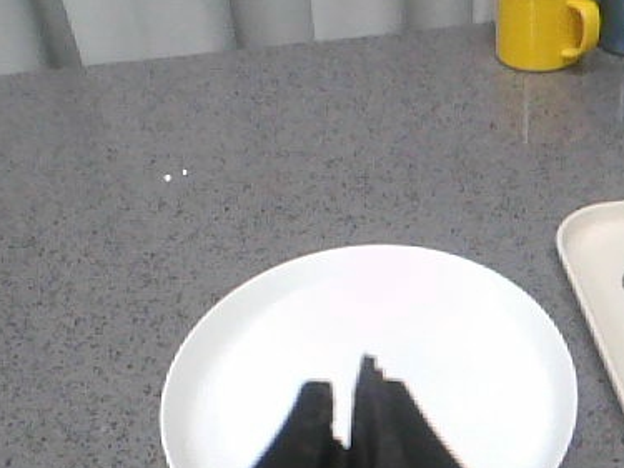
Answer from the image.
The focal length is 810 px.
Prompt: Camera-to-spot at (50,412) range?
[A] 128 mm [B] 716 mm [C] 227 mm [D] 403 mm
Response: [D] 403 mm

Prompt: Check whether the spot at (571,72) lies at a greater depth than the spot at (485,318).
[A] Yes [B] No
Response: [A] Yes

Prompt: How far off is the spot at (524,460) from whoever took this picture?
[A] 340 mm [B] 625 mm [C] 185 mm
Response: [A] 340 mm

